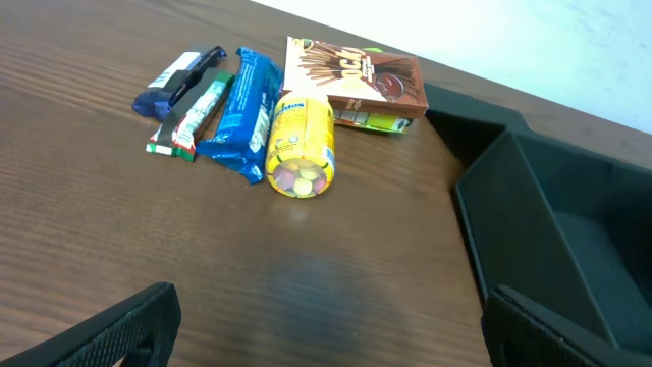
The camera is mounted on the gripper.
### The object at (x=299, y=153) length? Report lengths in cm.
9.8 cm

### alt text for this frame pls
Packaged sweets and snacks grouped on a brown wood-grain table beside a dark bin, seen between two gripper fingers.

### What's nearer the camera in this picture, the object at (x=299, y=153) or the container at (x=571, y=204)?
The object at (x=299, y=153)

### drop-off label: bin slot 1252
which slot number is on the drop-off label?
slot 1252

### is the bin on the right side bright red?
no, it's dark green or black

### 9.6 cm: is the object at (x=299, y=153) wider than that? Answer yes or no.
No

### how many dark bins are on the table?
one

